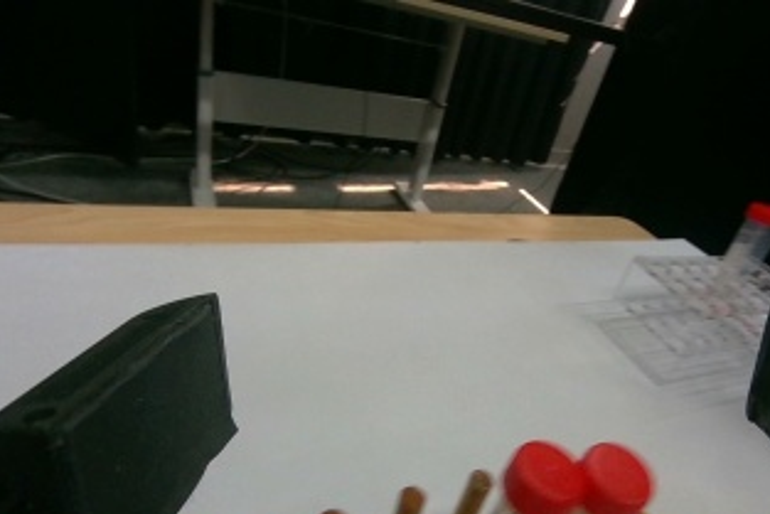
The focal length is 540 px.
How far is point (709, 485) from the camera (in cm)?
34.4
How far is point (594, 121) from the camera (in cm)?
155.9
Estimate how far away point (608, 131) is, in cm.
152.0
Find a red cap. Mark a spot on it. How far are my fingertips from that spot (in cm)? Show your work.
Where the fingertips would meet: at (483, 331), depth ~ 11.4 cm
Red cap: at (544, 485), depth ~ 13.8 cm
Forward = object depth - fingertip depth = 13.8 - 11.4 = 2.4 cm
Right of the fingertips ~ 1.8 cm
Down from the fingertips ~ 4.2 cm
Distance = sqrt(forward**2 + right**2 + down**2) = sqrt(2.4**2 + 1.8**2 + 4.2**2) = 5.2 cm
